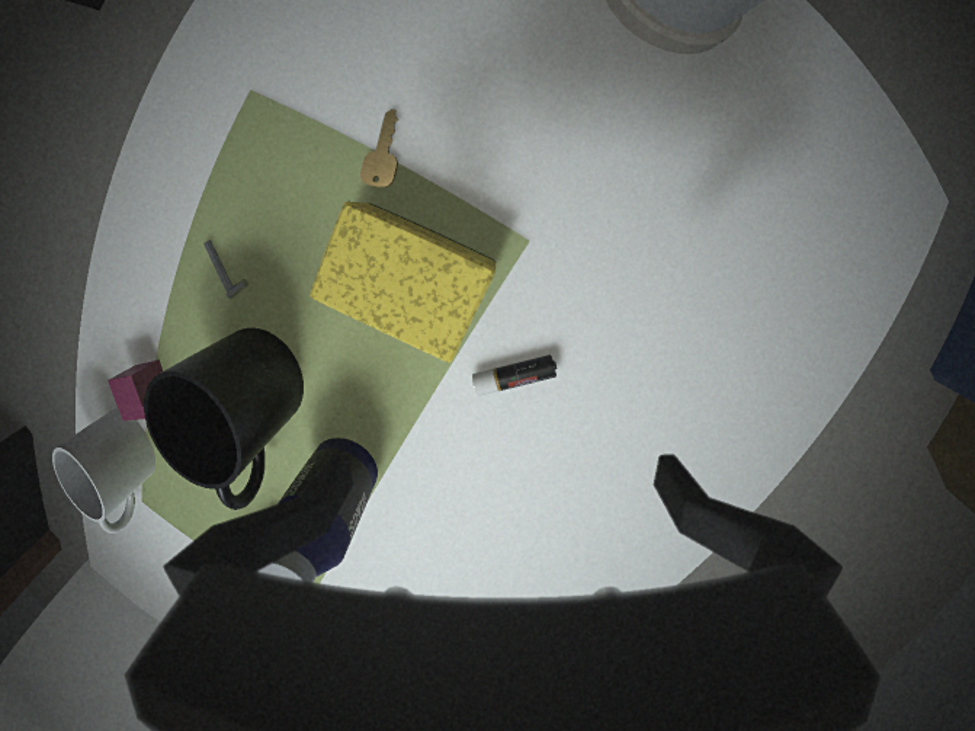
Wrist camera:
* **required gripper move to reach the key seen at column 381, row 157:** Left: 0.070 metres, up: 0.121 metres, forward: 0.125 metres
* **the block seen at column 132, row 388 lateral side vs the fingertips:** Left
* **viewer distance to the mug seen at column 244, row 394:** 0.200 metres
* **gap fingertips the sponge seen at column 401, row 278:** 0.117 metres
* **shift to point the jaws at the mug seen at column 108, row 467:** Left: 0.322 metres, down: 0.080 metres
